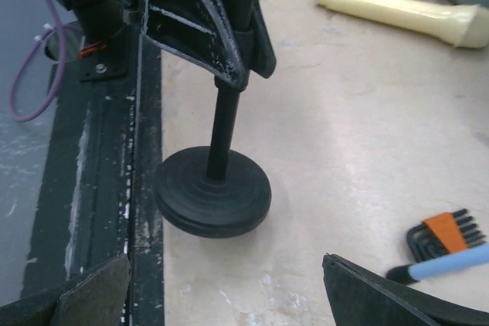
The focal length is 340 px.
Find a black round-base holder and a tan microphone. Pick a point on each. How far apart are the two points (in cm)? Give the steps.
Black round-base holder: at (216, 208), depth: about 28.5 cm
Tan microphone: at (464, 25), depth: about 40.5 cm
Offset in the image plane: about 36.7 cm
Depth offset = 40.5 - 28.5 = 12.0 cm
Total distance = sqrt(offset in the image plane^2 + depth offset^2) = sqrt(36.7^2 + 12.0^2) = 38.6 cm
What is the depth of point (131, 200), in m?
0.388
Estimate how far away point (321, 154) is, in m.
0.389
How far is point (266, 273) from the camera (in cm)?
33.5
